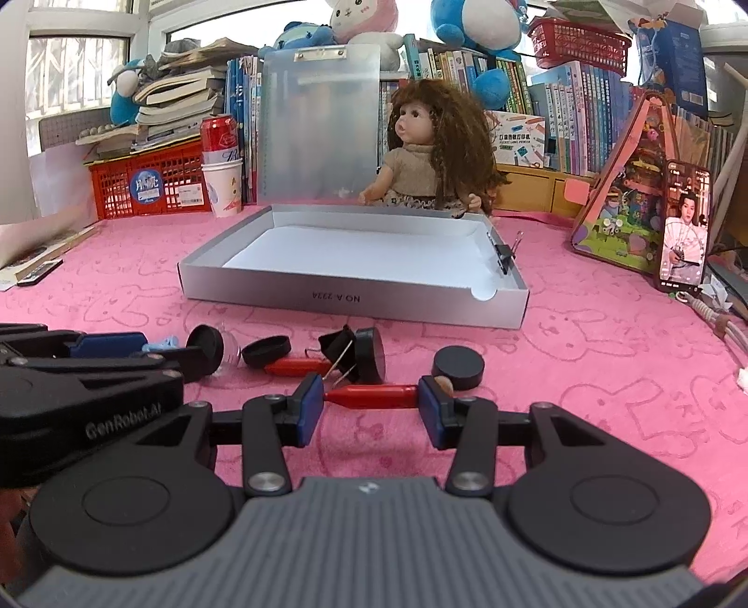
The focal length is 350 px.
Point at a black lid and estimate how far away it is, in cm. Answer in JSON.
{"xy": [458, 364], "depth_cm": 21.4}
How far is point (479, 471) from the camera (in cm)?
6.0
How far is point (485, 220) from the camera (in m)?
0.435
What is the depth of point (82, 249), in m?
0.458
